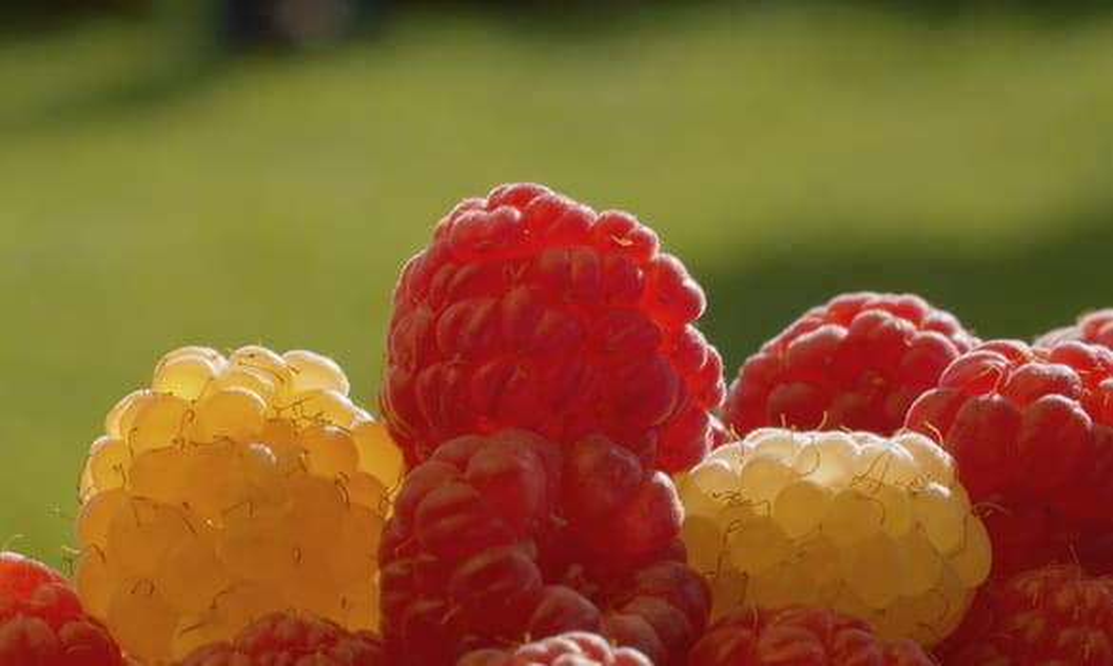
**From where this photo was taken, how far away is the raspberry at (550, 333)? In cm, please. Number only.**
19

